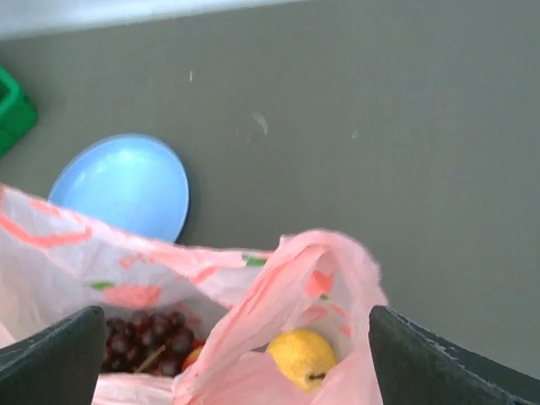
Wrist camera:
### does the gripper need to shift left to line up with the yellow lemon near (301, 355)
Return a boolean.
false

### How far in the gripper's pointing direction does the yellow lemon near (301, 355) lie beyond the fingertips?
0.096 m

